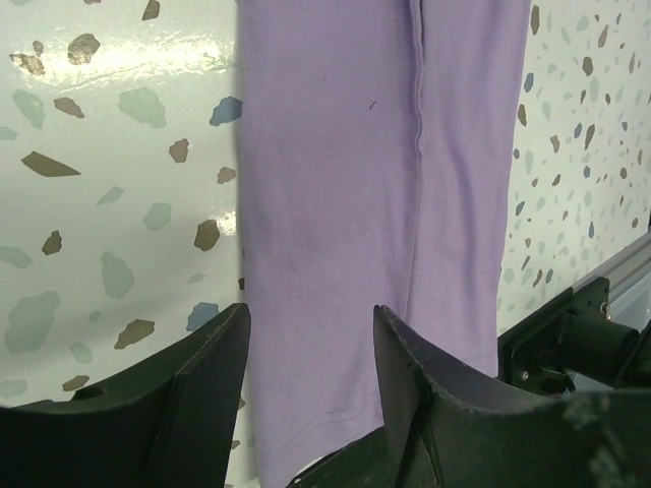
Q: Should the hand be moved left or right to match up with the lavender cloth at (x=378, y=117)?
A. left B. right
A: B. right
Q: Along the approach direction, how far must the gripper still advance to reach the lavender cloth at (x=378, y=117)?
A. 0.075 meters B. 0.139 meters
A: B. 0.139 meters
